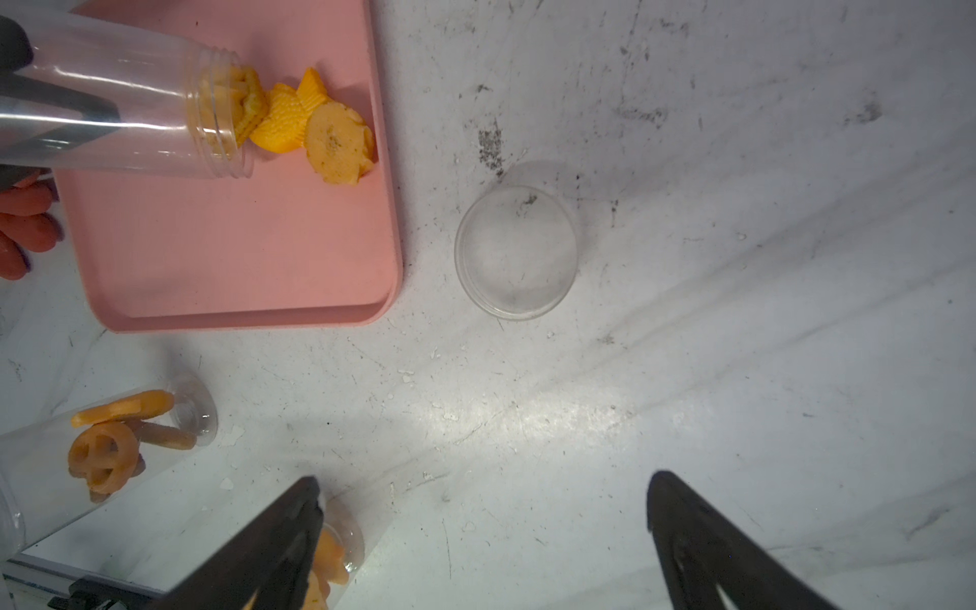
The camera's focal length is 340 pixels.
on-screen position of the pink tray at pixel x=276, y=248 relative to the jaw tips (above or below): above
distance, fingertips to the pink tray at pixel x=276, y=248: 216 millimeters
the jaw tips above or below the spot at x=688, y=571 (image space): above
